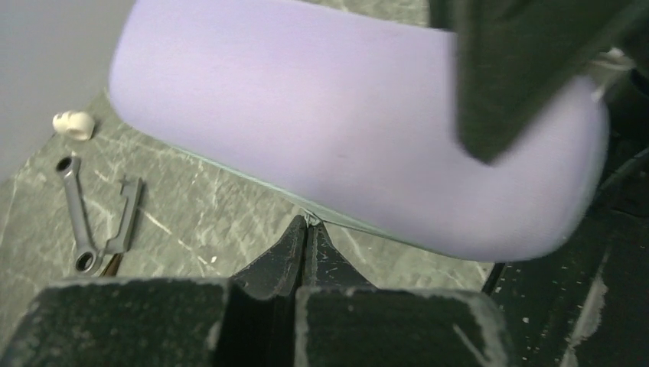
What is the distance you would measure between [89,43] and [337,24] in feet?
2.140

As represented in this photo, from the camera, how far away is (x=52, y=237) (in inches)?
18.19

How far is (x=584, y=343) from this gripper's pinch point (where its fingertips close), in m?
0.257

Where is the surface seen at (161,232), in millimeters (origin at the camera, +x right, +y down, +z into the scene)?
(-207, 59, 419)

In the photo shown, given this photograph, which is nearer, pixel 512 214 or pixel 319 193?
pixel 512 214

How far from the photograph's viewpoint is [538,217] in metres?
0.090

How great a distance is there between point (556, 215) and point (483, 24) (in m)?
0.055

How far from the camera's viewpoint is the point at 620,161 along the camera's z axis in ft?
1.011

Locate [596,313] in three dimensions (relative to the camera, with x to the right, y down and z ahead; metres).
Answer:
(0.218, 0.103, 0.261)

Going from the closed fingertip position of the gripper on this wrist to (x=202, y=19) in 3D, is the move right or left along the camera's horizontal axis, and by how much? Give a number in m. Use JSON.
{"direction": "left", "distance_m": 0.040}

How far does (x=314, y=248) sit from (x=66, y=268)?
47.4cm

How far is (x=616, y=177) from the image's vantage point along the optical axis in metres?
0.304

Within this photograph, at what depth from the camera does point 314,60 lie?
109 millimetres

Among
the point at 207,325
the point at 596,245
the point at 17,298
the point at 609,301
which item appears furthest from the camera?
the point at 17,298

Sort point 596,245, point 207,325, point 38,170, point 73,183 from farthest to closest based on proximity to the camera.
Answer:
point 38,170
point 73,183
point 596,245
point 207,325

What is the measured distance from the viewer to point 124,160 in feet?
1.650

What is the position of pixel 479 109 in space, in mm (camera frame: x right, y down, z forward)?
(42, -20, 88)

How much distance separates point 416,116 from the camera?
0.323 feet

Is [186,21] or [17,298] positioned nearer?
[186,21]

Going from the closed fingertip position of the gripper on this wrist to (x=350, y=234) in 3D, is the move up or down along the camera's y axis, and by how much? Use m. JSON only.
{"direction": "down", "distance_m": 0.035}

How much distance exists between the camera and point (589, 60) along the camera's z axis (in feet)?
0.260

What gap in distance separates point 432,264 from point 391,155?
0.247m

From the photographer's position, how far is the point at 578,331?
260 mm

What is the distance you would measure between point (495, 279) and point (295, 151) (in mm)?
266

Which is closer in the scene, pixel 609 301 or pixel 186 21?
pixel 186 21

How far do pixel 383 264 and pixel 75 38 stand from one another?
62.6 centimetres

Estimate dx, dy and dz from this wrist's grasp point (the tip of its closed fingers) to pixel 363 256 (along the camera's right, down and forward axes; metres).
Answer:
(0.047, 0.055, 0.188)
